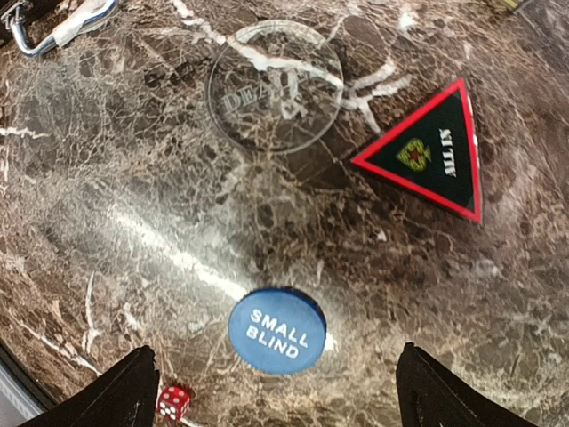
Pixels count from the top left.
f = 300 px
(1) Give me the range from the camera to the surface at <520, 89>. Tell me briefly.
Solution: Approximately 10.2 cm.
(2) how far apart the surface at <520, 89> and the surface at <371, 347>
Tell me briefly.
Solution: Straight line: 14.4 cm.
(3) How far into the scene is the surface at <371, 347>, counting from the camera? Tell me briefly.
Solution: 13.5 cm from the camera.
